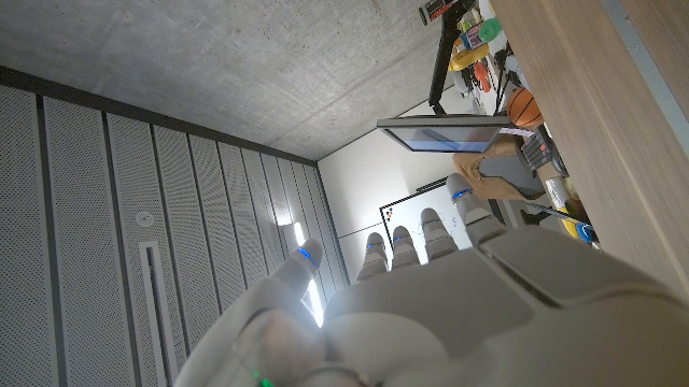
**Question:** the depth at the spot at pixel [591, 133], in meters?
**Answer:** 0.335 m.

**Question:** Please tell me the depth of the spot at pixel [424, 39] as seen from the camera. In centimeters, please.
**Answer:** 152.5 cm.

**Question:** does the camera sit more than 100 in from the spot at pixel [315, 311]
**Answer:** No.

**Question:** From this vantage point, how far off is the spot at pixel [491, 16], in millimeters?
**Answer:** 931 mm.

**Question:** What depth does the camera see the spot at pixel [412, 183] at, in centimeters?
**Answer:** 231.3 cm.

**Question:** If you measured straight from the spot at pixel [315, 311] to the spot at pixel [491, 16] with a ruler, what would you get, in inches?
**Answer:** 74.8 in.

